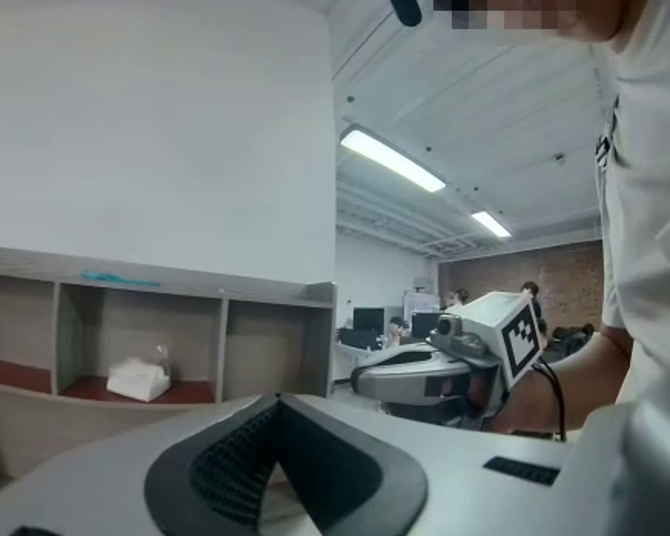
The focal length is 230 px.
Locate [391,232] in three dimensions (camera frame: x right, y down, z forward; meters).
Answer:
(1.023, -0.637, 4.298)

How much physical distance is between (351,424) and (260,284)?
50.8 centimetres

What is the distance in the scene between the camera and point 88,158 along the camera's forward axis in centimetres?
33.2

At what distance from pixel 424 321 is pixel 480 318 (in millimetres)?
2530

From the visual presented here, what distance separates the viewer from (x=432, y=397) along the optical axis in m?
0.194

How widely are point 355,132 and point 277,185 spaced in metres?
1.164

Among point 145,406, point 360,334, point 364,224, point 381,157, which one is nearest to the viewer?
point 145,406

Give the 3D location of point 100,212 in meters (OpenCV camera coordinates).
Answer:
(-0.517, -0.138, 0.349)

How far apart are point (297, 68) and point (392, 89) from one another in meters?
1.187

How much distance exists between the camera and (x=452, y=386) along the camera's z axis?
0.199m

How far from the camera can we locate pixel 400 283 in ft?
15.679

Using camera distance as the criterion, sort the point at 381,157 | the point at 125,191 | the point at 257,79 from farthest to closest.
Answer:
the point at 381,157
the point at 257,79
the point at 125,191

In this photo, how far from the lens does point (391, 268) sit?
184.89 inches

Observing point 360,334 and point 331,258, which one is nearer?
point 331,258

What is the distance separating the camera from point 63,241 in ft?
0.950

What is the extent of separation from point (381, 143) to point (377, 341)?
7.454 ft

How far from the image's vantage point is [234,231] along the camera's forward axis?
21.47 inches

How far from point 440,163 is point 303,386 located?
270.6 cm

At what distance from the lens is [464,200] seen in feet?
10.437

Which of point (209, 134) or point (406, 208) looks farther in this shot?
point (406, 208)

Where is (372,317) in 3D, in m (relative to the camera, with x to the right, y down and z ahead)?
(0.527, 0.668, 3.217)

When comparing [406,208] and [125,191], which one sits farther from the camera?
[406,208]

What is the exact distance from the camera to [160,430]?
0.055 meters
